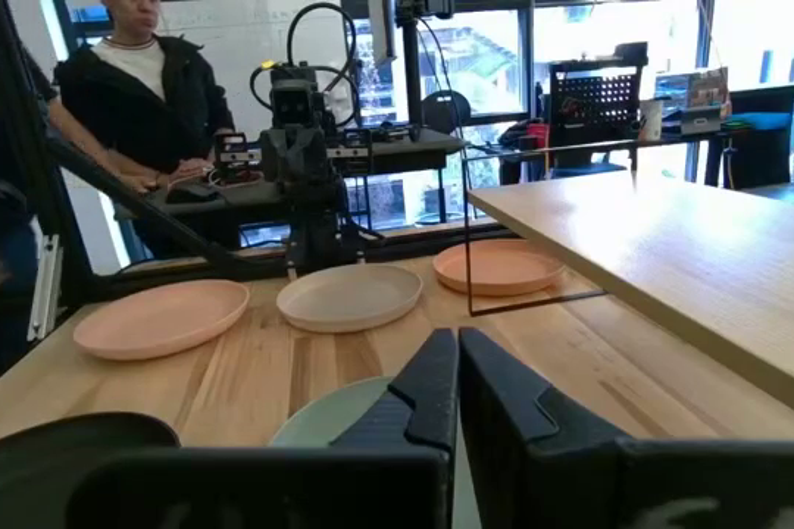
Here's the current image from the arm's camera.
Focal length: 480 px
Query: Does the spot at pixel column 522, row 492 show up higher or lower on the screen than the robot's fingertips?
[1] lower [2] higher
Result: [1] lower
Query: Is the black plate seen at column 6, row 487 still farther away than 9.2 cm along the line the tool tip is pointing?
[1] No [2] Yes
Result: [2] Yes
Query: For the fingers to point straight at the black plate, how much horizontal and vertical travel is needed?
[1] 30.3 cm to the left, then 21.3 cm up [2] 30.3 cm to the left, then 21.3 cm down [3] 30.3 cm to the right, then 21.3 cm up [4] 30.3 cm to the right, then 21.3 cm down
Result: [2] 30.3 cm to the left, then 21.3 cm down
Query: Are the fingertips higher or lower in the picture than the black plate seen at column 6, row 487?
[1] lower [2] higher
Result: [2] higher
